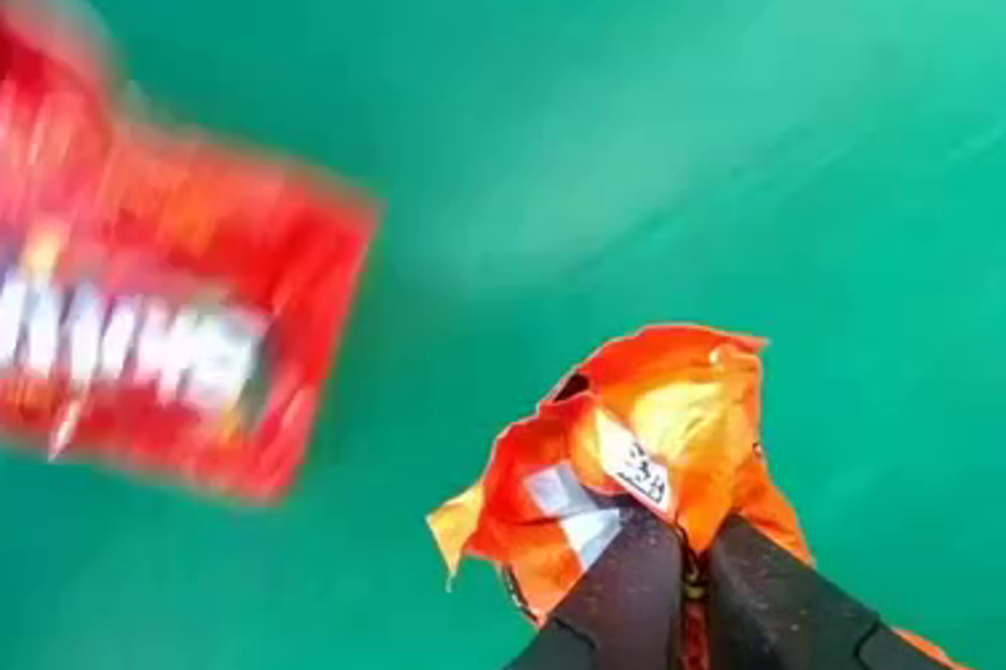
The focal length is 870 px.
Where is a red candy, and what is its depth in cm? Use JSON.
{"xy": [68, 284], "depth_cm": 14.3}
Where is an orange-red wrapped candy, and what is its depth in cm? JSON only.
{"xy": [644, 455], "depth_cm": 10.1}
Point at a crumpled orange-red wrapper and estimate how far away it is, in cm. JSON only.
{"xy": [697, 425], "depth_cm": 10.2}
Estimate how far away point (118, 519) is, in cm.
16.2
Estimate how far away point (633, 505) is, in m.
0.10
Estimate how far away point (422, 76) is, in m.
0.17
